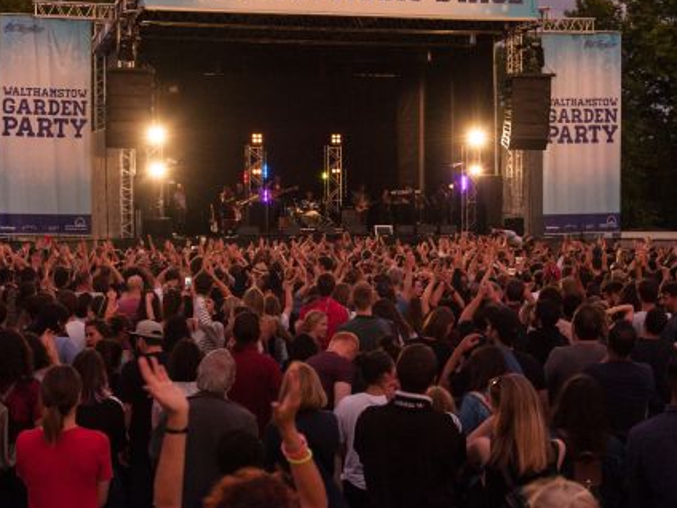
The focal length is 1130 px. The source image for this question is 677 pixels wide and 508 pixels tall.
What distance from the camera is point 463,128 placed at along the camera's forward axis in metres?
25.0

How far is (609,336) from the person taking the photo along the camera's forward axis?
19.3 ft

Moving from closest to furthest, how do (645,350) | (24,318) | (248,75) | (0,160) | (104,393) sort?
1. (104,393)
2. (645,350)
3. (24,318)
4. (0,160)
5. (248,75)

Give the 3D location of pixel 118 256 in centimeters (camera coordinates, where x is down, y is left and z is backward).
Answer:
(3, 291, -1481)

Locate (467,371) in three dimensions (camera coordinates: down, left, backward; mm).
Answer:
(605, -661, -5868)

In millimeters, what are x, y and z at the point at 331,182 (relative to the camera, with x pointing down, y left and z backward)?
(-1788, 185, -28298)

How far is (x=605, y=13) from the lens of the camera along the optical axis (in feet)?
125

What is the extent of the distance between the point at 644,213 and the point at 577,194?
1344 cm

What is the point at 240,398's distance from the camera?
5.88 meters

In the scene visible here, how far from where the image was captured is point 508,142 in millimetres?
22744

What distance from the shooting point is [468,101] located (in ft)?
81.4

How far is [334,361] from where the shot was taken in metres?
6.05

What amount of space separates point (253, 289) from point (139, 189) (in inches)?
615

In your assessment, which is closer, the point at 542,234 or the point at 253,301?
the point at 253,301

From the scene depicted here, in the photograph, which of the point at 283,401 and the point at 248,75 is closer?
the point at 283,401

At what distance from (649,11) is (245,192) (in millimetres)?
15262

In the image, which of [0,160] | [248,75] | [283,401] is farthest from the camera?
[248,75]

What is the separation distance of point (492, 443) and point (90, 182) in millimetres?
18538

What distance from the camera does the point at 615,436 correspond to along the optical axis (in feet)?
18.4

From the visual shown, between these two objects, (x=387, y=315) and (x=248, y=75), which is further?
(x=248, y=75)

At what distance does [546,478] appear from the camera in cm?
430

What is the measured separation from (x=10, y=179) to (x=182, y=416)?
1962 cm

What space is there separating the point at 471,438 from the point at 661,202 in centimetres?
3427
